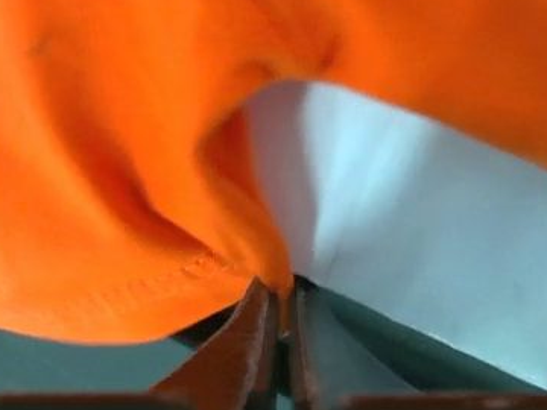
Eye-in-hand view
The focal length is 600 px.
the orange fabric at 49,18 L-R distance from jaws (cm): left by 5
